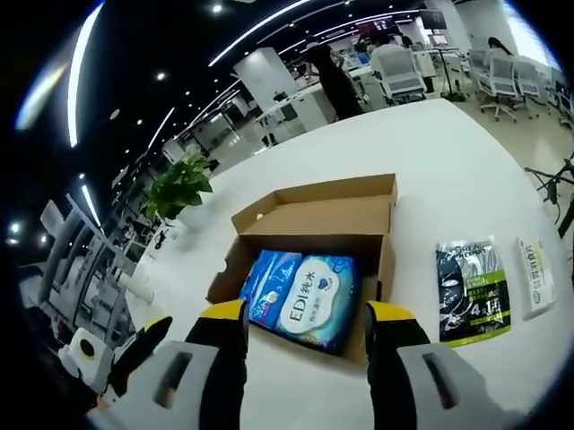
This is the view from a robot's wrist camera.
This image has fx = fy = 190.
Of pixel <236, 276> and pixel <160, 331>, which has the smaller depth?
pixel <160, 331>

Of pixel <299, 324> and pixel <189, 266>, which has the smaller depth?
pixel <299, 324>

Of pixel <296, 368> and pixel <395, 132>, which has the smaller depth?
pixel <296, 368>

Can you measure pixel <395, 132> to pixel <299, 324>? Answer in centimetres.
61.1 cm

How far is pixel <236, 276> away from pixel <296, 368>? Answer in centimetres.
21.6 cm

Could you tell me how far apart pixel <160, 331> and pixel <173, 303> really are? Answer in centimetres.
45.0 cm

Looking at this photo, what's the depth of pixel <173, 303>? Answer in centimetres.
49.6 cm

